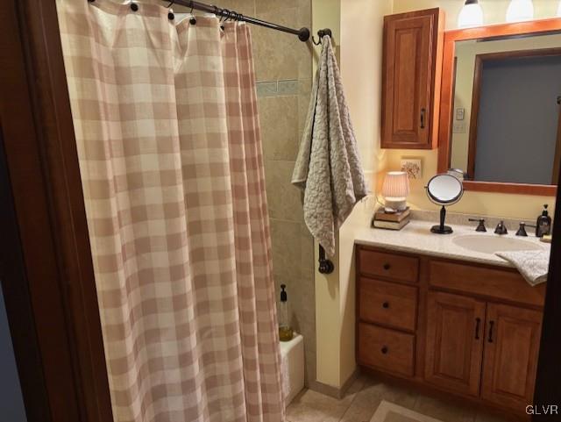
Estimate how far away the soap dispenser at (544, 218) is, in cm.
213.3
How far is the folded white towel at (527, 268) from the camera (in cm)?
179.4
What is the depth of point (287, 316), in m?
2.270
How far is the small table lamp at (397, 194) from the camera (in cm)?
242.4
